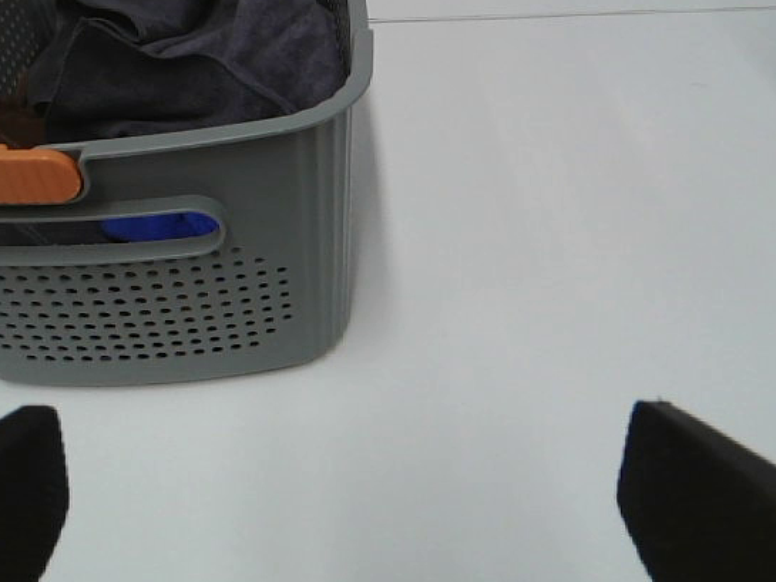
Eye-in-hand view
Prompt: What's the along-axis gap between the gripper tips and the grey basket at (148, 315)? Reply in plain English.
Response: In the pointing direction, the distance still to close between the jaws and the grey basket at (148, 315) is 22.9 cm.

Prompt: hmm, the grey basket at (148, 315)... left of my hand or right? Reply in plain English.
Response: Relative to the gripper, the grey basket at (148, 315) is on the left.

